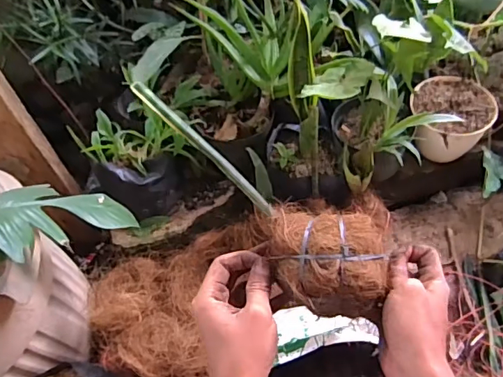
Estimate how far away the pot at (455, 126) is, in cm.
89.1
